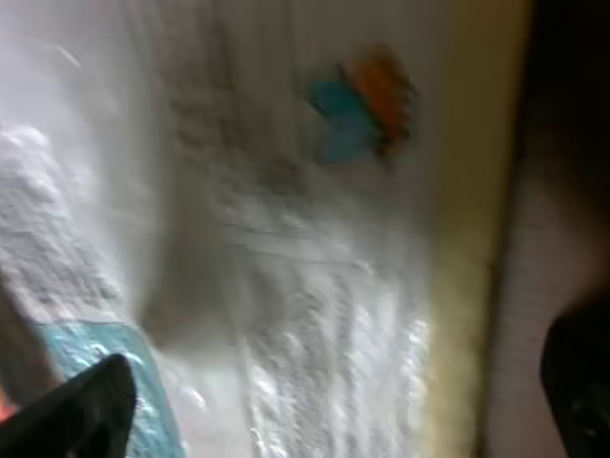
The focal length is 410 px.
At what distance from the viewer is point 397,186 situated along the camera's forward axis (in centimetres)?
8.1

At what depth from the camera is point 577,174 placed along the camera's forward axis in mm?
72

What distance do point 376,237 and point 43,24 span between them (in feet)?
0.257

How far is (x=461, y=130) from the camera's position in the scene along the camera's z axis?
0.074 meters

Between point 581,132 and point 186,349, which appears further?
point 186,349

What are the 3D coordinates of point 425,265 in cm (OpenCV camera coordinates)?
(2.6, 0.8, 8.7)

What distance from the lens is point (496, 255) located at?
3.34 inches

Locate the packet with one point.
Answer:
[304, 256]

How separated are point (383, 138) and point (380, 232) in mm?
19

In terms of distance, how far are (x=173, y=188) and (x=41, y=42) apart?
1.50 inches

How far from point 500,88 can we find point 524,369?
0.216ft

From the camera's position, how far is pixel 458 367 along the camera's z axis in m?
0.099

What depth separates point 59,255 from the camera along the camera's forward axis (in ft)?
0.360

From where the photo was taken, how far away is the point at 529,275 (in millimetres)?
84

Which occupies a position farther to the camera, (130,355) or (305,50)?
(130,355)

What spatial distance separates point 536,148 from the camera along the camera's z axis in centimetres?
7.3

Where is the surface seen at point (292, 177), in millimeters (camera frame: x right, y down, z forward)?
(-2, -11, 85)

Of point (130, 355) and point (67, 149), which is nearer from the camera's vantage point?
point (67, 149)
